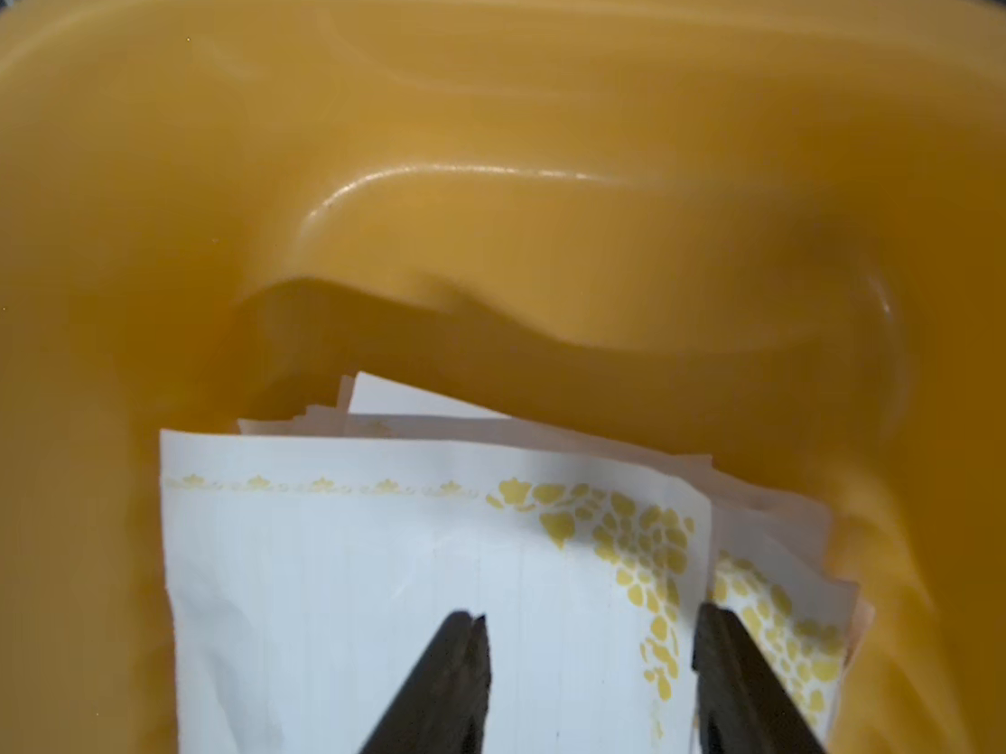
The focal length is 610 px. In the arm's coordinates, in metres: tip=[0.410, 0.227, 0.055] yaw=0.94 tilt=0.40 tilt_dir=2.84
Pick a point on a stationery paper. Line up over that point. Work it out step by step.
Stationery paper: at (363, 592)
Going straight down, the gripper lands at: (606, 597)
Error right in the image ≈ -0.045 m
Error up in the image ≈ -0.002 m
Image right, in the arm's axes = (cos(yaw), sin(yaw)) = (cos(0.94), sin(0.94)) = (0.590, 0.808)
Image up, in the arm's axes = (-sin(yaw), cos(yaw)) = (-0.808, 0.590)
Move = error right · image right + error up · image up = -0.045 · (0.590, 0.808) + (-0.002) · (-0.808, 0.590) = (-0.025, -0.038) m
New position = tip + move = (0.410, 0.227) + (-0.025, -0.038) = (0.385, 0.189) m
Distance to move = √((-0.025)² + (-0.038)²) = 0.045 m
Lined up already (within 0.02 m)? 0.045 ≥ 0.02, so no
